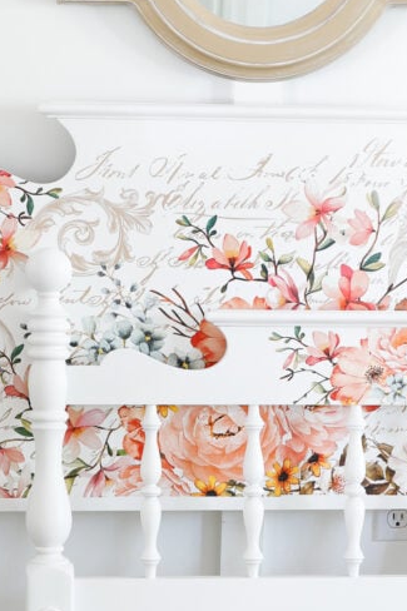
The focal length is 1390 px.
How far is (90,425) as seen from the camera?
2.05 meters

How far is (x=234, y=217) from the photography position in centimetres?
206

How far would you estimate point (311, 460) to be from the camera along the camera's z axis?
2.08 meters

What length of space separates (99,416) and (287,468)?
0.29m

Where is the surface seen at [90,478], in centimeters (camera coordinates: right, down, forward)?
(-17, 26, 206)

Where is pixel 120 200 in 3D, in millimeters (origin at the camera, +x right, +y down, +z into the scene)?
(-120, -151, 2040)

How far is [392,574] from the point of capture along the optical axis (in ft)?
7.14

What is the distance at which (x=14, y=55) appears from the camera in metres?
2.06

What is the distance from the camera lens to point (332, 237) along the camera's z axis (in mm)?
2070

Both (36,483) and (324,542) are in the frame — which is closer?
(36,483)

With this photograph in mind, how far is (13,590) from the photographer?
7.05ft

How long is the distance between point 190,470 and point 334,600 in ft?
1.04

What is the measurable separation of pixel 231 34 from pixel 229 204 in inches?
9.6

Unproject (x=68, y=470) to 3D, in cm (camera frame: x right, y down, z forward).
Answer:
(-20, 24, 206)

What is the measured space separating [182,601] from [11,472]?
35 cm

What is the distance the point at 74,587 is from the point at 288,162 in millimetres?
692

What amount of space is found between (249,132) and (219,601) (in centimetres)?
68

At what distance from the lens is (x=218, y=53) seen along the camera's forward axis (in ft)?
6.72

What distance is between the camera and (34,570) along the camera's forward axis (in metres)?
1.83
